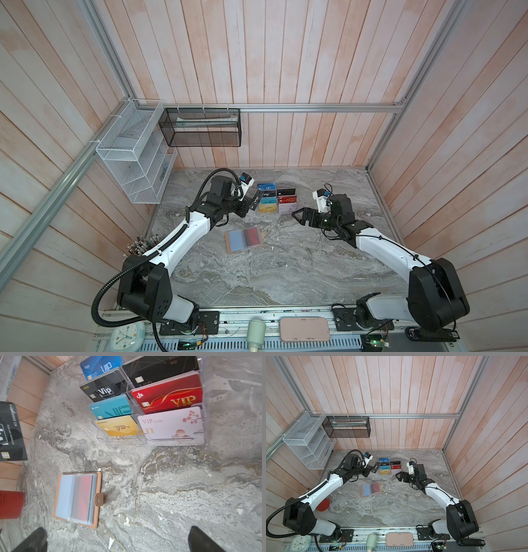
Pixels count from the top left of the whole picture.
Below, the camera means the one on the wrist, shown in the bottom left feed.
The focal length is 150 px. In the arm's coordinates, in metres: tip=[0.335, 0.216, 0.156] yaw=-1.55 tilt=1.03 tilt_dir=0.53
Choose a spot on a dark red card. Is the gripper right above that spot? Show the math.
Dark red card: pixel (81, 495)
Where the gripper would land: (182, 523)
Offset right in the image ≈ -0.198 m
Offset up in the image ≈ 0.047 m
Image right, in the arm's axes = (cos(yaw), sin(yaw)) = (cos(-1.55), sin(-1.55)) = (0.021, -1.000)
Image up, in the arm's axes = (-sin(yaw), cos(yaw)) = (1.000, 0.021)
Move = offset right × image right + offset up × image up = -0.198 × (0.021, -1.000) + 0.047 × (1.000, 0.021) = (0.043, 0.199) m
New position = tip + move = (0.335, 0.216) + (0.043, 0.199) = (0.378, 0.415) m
Length of the move = √(0.043² + 0.199²) = 0.204 m
Lined up (within 0.02 m)? 0.204 ≥ 0.02, so no
